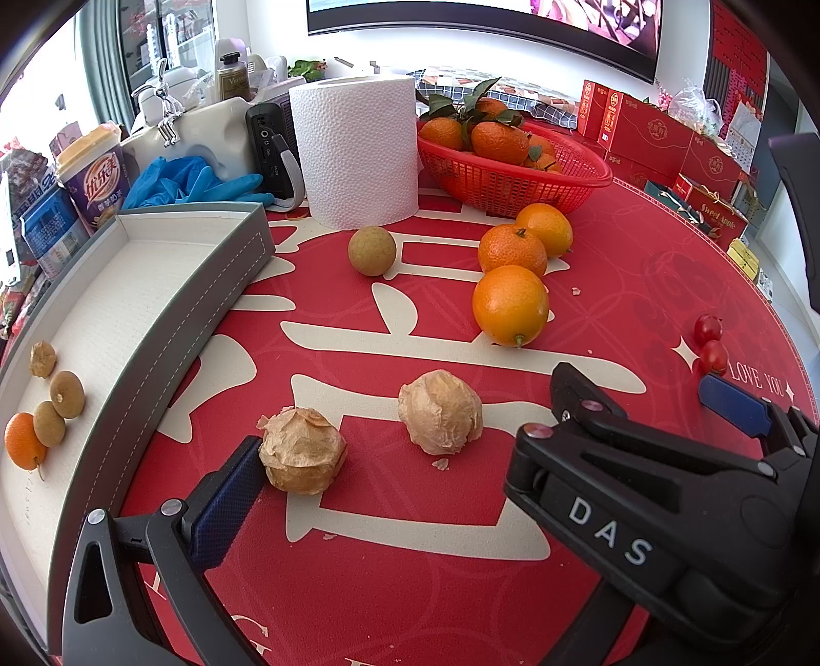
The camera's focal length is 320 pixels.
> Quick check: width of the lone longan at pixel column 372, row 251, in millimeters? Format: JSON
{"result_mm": 25}
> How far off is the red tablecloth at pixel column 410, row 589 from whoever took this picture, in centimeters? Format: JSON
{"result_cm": 8.4}
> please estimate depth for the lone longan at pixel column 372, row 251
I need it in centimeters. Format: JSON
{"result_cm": 15.3}
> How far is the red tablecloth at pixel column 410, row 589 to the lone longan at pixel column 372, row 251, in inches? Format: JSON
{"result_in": 5.8}
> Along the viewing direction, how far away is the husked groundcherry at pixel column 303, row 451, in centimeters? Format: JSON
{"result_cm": 9.1}
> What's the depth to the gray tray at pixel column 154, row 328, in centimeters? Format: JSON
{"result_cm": 10.2}
